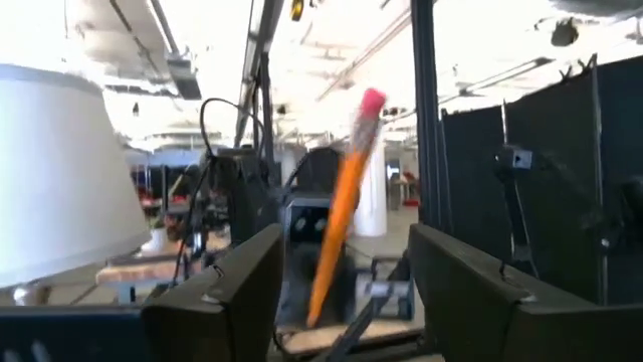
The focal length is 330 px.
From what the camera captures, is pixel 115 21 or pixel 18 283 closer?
pixel 18 283

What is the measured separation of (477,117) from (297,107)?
3292 mm

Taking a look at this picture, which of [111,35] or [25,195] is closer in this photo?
[25,195]

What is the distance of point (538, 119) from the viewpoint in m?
2.237

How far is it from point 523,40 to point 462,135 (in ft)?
7.254

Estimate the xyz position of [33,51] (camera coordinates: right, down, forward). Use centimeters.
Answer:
(-353.0, -160.6, 392.4)

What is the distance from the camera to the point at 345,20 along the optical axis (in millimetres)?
3961

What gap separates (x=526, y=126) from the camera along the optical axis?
7.686ft

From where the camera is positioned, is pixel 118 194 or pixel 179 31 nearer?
pixel 118 194

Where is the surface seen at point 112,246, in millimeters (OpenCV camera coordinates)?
(-229, 68, 349)

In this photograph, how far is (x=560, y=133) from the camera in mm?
2052

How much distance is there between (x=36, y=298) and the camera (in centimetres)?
37.4

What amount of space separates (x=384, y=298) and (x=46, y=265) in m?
0.307

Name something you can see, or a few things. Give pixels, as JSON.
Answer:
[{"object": "pink eraser", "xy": [371, 101]}]

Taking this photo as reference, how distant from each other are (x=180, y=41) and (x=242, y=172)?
4361mm

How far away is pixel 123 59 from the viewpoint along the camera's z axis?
175.43 inches

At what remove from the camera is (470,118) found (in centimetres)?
279.5

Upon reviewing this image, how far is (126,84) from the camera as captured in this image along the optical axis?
482.5cm
